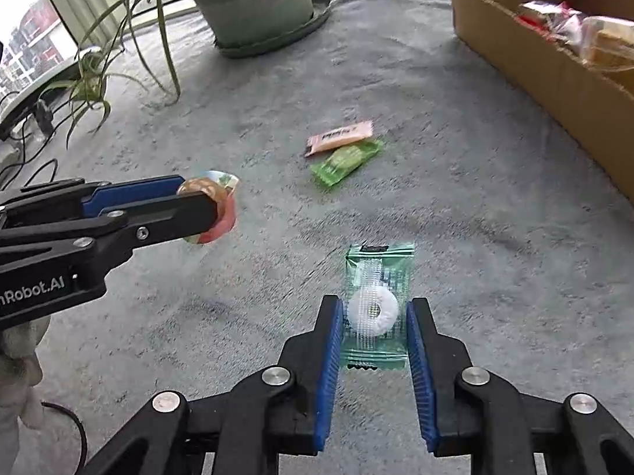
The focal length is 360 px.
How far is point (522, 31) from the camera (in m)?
0.203
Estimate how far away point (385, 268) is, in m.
0.136
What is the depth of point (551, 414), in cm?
6.6
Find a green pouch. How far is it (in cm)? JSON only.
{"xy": [350, 157], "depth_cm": 23.3}
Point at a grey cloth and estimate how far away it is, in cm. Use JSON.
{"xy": [570, 310], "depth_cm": 15.6}
